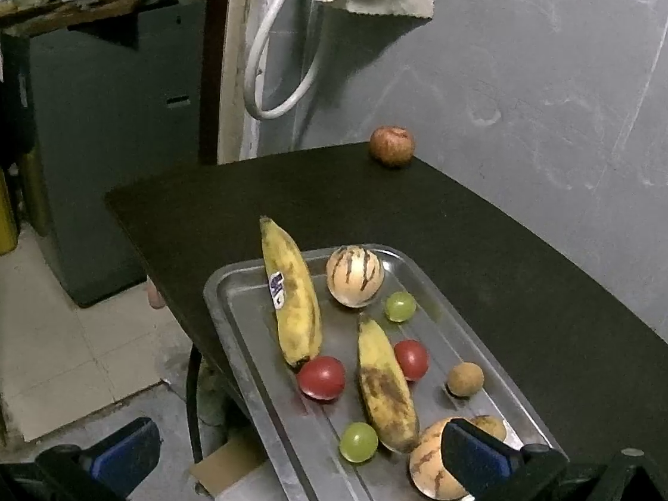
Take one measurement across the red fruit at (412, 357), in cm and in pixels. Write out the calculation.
Real span ≈ 3.1 cm
Edge pixels: (404, 340), (422, 376)
Apparent span = √((422 - 404)² + (376 - 340)²) = 40 px
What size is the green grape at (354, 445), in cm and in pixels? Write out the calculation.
Real span ≈ 2.6 cm
Edge pixels: (344, 457), (372, 428)
Apparent span = √((372 - 344)² + (457 - 428)²) = 40 px
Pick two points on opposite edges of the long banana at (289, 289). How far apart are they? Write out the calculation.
Real span ≈ 3.5 cm
Edge pixels: (270, 293), (313, 286)
Apparent span = √((313 - 270)² + (293 - 286)²) = 44 px
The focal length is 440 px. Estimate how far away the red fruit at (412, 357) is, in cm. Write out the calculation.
Distance = focal length × real span / apparent span = 440 × 3.1 / 40 = 34.1 cm
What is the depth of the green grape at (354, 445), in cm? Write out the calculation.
Distance = focal length × real span / apparent span = 440 × 2.6 / 40 = 28.6 cm
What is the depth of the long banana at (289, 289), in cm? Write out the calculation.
Distance = focal length × real span / apparent span = 440 × 3.5 / 44 = 35.0 cm
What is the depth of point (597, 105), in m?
0.418
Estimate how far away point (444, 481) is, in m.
0.247
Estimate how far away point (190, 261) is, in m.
0.407
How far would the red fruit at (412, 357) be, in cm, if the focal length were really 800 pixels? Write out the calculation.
Distance = focal length × real span / apparent span = 800 × 3.1 / 40 = 62.0 cm
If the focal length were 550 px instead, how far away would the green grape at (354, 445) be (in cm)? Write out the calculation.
Distance = focal length × real span / apparent span = 550 × 2.6 / 40 = 35.8 cm
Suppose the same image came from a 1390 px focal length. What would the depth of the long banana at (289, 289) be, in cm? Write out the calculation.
Distance = focal length × real span / apparent span = 1390 × 3.5 / 44 = 110.6 cm
